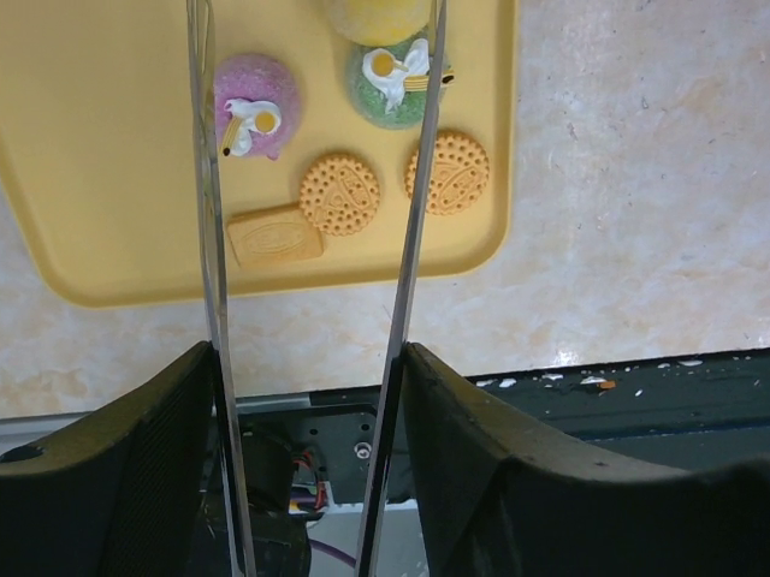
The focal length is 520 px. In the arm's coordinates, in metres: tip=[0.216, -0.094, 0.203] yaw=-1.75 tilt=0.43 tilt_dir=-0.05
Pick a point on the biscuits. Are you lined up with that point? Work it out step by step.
Biscuits: at (339, 192)
Spot straight below the gripper: (325, 194)
Error right in the picture ≈ 0.008 m
Error up in the picture ≈ 0.000 m
Picture right, in the arm's axes = (cos(yaw), sin(yaw)) = (cos(-1.75), sin(-1.75)) = (-0.178, -0.984)
Picture up, in the arm's axes = (-sin(yaw), cos(yaw)) = (0.984, -0.178)
Move = error right × picture right + error up × picture up = 0.008 × (-0.178, -0.984) + 0.000 × (0.984, -0.178) = (-0.001, -0.008) m
Target = tip + move = (0.216, -0.094) + (-0.001, -0.008) = (0.215, -0.102) m
Length of the move = √((-0.001)² + (-0.008)²) = 0.008 m
Lined up (within 0.02 m)? 0.008 < 0.02, so yes
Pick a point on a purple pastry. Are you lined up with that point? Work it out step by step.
Purple pastry: at (253, 90)
Spot straight below the gripper: (325, 194)
Error right in the picture ≈ -0.038 m
Error up in the picture ≈ 0.058 m
Picture right, in the arm's axes = (cos(yaw), sin(yaw)) = (cos(-1.75), sin(-1.75)) = (-0.178, -0.984)
Picture up, in the arm's axes = (-sin(yaw), cos(yaw)) = (0.984, -0.178)
Move = error right × picture right + error up × picture up = -0.038 × (-0.178, -0.984) + 0.058 × (0.984, -0.178) = (0.064, 0.027) m
Target = tip + move = (0.216, -0.094) + (0.064, 0.027) = (0.280, -0.067) m
Length of the move = √(0.064² + 0.027²) = 0.069 m
Lined up (within 0.02 m)? 0.069 ≥ 0.02, so no
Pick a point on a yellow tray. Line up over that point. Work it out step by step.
Yellow tray: at (90, 180)
Spot straight below the gripper: (325, 194)
Error right in the picture ≈ -0.149 m
Error up in the picture ≈ 0.003 m
Picture right, in the arm's axes = (cos(yaw), sin(yaw)) = (cos(-1.75), sin(-1.75)) = (-0.178, -0.984)
Picture up, in the arm's axes = (-sin(yaw), cos(yaw)) = (0.984, -0.178)
Move = error right × picture right + error up × picture up = -0.149 × (-0.178, -0.984) + 0.003 × (0.984, -0.178) = (0.029, 0.146) m
Target = tip + move = (0.216, -0.094) + (0.029, 0.146) = (0.245, 0.052) m
Length of the move = √(0.029² + 0.146²) = 0.149 m
Lined up to begin with (within 0.02 m)? 0.149 ≥ 0.02, so no
